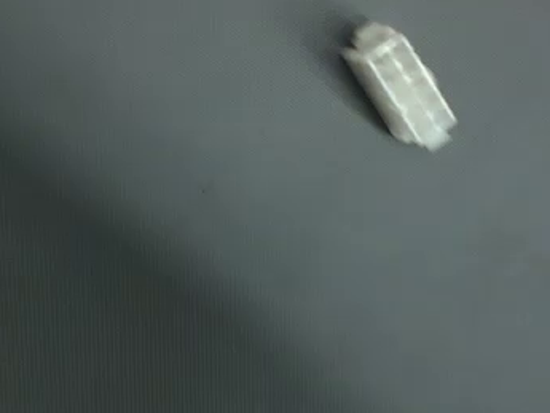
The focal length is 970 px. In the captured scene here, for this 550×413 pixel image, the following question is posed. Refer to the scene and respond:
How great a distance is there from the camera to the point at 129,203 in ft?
0.749

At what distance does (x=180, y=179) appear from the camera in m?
0.229

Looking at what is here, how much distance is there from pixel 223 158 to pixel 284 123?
1.7 centimetres

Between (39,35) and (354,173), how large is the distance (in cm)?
7.9

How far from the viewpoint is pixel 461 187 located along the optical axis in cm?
23.8

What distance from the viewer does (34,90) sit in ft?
0.724

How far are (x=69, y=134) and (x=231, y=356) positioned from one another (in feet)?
0.216

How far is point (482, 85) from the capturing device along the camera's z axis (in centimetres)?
23.4

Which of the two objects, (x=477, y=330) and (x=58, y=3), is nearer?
(x=58, y=3)

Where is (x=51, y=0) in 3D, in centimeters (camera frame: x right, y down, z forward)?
(-4.9, -4.6, 21.7)

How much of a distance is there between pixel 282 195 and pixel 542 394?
0.087 m

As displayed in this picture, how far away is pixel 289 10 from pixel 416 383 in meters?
0.099

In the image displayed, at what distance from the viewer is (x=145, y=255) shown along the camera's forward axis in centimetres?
23.1

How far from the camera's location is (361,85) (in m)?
0.230

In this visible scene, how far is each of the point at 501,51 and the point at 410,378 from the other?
8.5 centimetres

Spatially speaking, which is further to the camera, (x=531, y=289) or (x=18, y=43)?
(x=531, y=289)

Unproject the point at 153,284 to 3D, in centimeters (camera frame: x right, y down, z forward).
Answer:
(-2.9, 1.8, 23.3)

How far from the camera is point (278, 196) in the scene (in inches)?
9.15

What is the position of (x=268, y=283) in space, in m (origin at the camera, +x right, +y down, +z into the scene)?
(-0.002, 0.019, 0.236)

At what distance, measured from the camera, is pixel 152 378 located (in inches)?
9.32
